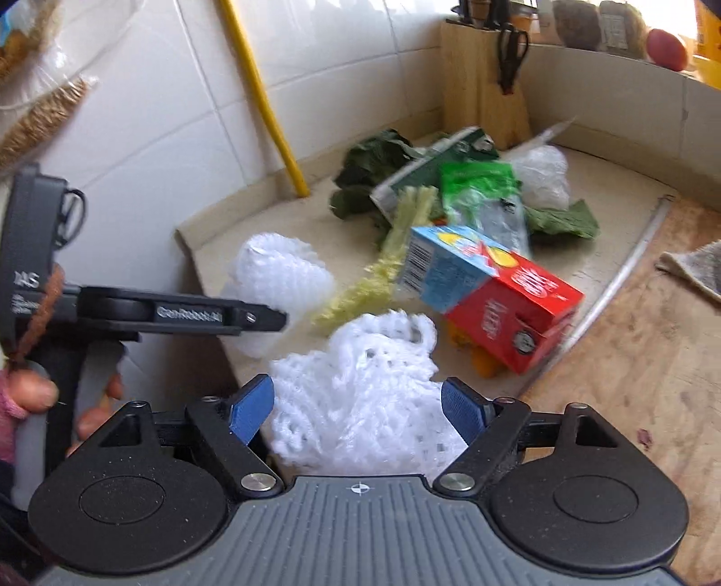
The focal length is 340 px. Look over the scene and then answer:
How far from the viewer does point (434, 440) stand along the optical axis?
123 mm

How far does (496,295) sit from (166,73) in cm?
48.0

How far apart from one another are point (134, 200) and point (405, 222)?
0.367 metres

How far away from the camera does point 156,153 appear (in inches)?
14.05

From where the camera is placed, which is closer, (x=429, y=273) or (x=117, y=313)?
(x=117, y=313)

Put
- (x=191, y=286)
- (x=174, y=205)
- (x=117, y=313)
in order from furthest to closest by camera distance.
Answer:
1. (x=191, y=286)
2. (x=174, y=205)
3. (x=117, y=313)

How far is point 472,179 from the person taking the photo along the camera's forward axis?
29.2 centimetres

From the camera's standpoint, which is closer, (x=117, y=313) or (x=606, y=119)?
(x=117, y=313)

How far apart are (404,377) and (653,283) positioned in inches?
8.54

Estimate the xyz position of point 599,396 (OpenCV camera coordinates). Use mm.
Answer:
(132, 50, 150)

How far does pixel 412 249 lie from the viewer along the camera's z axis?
21.8 cm

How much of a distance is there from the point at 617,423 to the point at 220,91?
1.815ft

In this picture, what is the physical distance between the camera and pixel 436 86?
0.554m

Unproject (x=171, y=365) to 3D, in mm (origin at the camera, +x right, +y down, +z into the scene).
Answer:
(-328, 99, 499)

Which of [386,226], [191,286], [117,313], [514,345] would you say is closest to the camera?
[117,313]

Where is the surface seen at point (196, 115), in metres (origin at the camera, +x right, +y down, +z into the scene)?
(-0.233, -0.267, 0.369)

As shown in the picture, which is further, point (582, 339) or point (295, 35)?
point (295, 35)

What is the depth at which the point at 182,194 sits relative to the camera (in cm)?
40.8

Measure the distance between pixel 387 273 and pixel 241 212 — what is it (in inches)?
11.55

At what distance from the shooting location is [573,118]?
1.324 feet

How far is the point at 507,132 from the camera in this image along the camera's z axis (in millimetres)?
444

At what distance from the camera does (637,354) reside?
15.8cm

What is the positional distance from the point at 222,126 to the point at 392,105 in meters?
0.303
